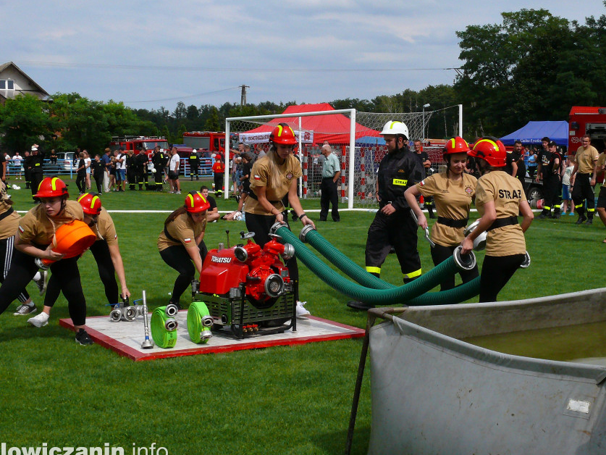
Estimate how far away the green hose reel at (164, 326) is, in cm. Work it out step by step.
Edges: (164, 305), (164, 348)
Actual size ≈ 35.5 cm
Apparent size = 348 - 305 = 43 px
Focal length ≈ 770 px
Depth = focal length × actual size / apparent size = 770 × 35.5 / 43 = 635.7 cm
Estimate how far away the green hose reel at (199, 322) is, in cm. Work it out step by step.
Edges: (199, 301), (199, 343)
Actual size ≈ 36.7 cm
Apparent size = 343 - 301 = 42 px
Depth = focal length × actual size / apparent size = 770 × 36.7 / 42 = 672.8 cm
